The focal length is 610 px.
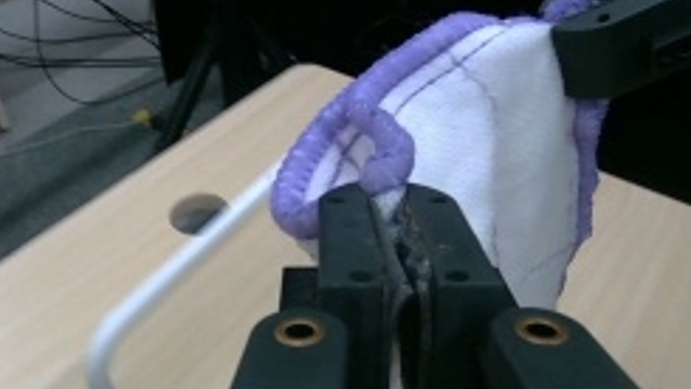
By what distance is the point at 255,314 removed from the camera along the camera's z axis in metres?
0.429

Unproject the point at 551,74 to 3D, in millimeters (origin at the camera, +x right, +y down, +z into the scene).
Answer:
(51, -30, 152)

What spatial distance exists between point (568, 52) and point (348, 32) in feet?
4.113

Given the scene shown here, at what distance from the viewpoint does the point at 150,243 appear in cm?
47.8

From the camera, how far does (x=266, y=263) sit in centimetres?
46.5

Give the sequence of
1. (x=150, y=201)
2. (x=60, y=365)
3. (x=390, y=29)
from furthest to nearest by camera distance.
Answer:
1. (x=390, y=29)
2. (x=150, y=201)
3. (x=60, y=365)

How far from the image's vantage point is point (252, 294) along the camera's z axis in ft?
1.451

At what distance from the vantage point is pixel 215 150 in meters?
0.566

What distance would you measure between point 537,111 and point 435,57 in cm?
2.9

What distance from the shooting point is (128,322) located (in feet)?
1.343

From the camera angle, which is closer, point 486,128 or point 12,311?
point 486,128

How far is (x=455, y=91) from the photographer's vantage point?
14.4 cm

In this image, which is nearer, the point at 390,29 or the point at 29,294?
the point at 29,294

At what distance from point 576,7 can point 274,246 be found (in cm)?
35.5

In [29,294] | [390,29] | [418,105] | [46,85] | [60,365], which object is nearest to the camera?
[418,105]

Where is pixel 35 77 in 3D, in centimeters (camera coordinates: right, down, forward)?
(-93.7, -35.4, 181.8)

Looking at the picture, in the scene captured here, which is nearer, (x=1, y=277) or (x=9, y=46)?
(x=1, y=277)

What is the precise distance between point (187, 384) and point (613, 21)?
1.102 feet

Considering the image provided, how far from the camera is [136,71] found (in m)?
1.846

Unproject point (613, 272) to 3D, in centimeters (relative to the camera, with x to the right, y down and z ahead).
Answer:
(20.2, 5.9, 46.6)

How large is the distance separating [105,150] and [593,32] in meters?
1.577

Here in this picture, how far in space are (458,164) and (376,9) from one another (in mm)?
1200

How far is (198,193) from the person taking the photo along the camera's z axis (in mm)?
524
